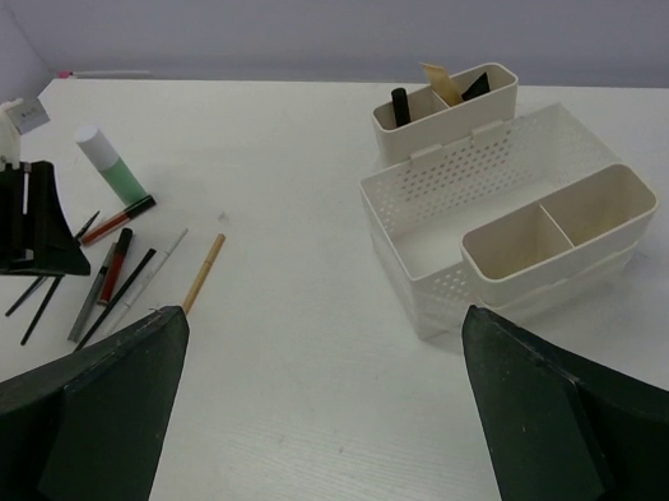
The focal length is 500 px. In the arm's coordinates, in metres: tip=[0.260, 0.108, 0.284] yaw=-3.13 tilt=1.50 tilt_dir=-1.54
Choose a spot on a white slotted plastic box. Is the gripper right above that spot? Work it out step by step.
White slotted plastic box: pixel (423, 203)
Where the gripper would land: (409, 500)
Error right in the image ≈ 0.041 m
Error up in the image ≈ 0.258 m
Image right, in the arm's axes = (cos(yaw), sin(yaw)) = (cos(-3.13), sin(-3.13)) = (-1.000, -0.012)
Image up, in the arm's axes = (-sin(yaw), cos(yaw)) = (0.012, -1.000)
Move = error right × image right + error up × image up = 0.041 × (-1.000, -0.012) + 0.258 × (0.012, -1.000) = (-0.038, -0.258) m
New position = tip + move = (0.260, 0.108) + (-0.038, -0.258) = (0.222, -0.150) m
Distance to move = √((-0.038)² + (-0.258)²) = 0.261 m
Lined up (within 0.02 m)? 0.261 ≥ 0.02, so no
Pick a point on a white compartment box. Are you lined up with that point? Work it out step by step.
White compartment box: pixel (497, 172)
Where the gripper would land: (409, 500)
Error right in the image ≈ 0.115 m
Error up in the image ≈ 0.283 m
Image right, in the arm's axes = (cos(yaw), sin(yaw)) = (cos(-3.13), sin(-3.13)) = (-1.000, -0.012)
Image up, in the arm's axes = (-sin(yaw), cos(yaw)) = (0.012, -1.000)
Move = error right × image right + error up × image up = 0.115 × (-1.000, -0.012) + 0.283 × (0.012, -1.000) = (-0.112, -0.284) m
New position = tip + move = (0.260, 0.108) + (-0.112, -0.284) = (0.148, -0.176) m
Distance to move = √((-0.112)² + (-0.284)²) = 0.305 m
Lined up (within 0.02 m)? 0.305 ≥ 0.02, so no
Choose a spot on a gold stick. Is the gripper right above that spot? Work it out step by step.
Gold stick: pixel (219, 239)
Where the gripper would land: (409, 500)
Error right in the image ≈ -0.189 m
Error up in the image ≈ 0.276 m
Image right, in the arm's axes = (cos(yaw), sin(yaw)) = (cos(-3.13), sin(-3.13)) = (-1.000, -0.012)
Image up, in the arm's axes = (-sin(yaw), cos(yaw)) = (0.012, -1.000)
Move = error right × image right + error up × image up = -0.189 × (-1.000, -0.012) + 0.276 × (0.012, -1.000) = (0.192, -0.274) m
New position = tip + move = (0.260, 0.108) + (0.192, -0.274) = (0.452, -0.166) m
Distance to move = √(0.192² + (-0.274)²) = 0.335 m
Lined up (within 0.02 m)? 0.335 ≥ 0.02, so no
